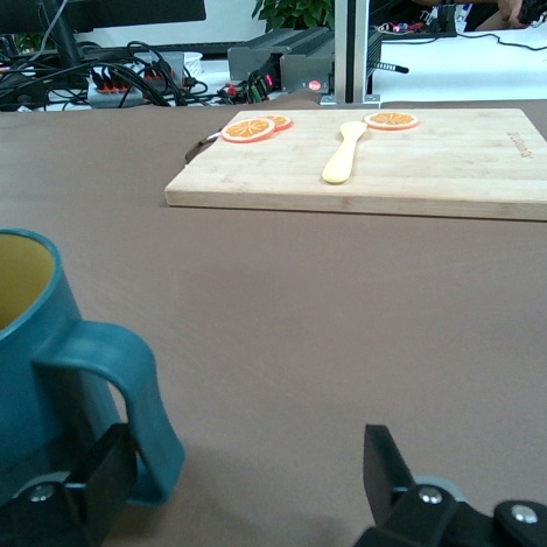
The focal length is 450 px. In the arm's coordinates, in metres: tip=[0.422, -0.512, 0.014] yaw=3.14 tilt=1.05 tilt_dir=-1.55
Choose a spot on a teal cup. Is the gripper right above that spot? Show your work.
Teal cup: at (8, 378)
Spot straight below the gripper: (255, 490)
Offset right in the picture ≈ -0.057 m
Offset up in the picture ≈ -0.016 m, after correcting for the viewing angle (in raw pixels, the point is above the landing spot)
Picture right, in the arm's axes = (cos(yaw), sin(yaw)) = (cos(3.14), sin(3.14)) = (-1.000, 0.002)
Picture up, in the arm's axes = (-sin(yaw), cos(yaw)) = (-0.002, -1.000)
Move = offset right × picture right + offset up × picture up = -0.057 × (-1.000, 0.002) + (-0.016) × (-0.002, -1.000) = (0.057, 0.016) m
New position = tip + move = (0.422, -0.512) + (0.057, 0.016) = (0.479, -0.496) m
Distance to move = √(0.057² + 0.016²) = 0.059 m
Lined up (within 0.02 m)? 0.059 ≥ 0.02, so no
